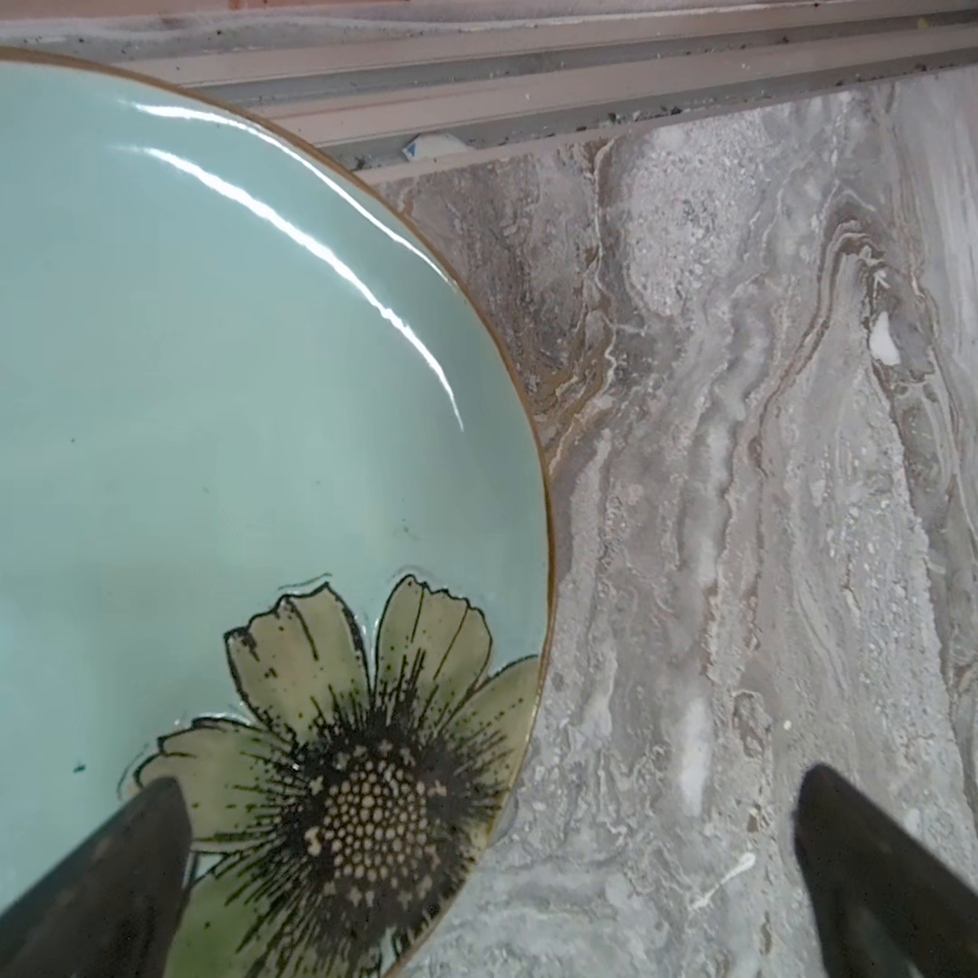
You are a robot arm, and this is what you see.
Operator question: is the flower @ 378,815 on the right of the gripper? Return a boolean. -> False
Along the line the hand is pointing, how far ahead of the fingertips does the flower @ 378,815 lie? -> 3.3 cm or so.
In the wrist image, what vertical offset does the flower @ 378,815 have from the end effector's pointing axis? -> Move 4.8 cm down.
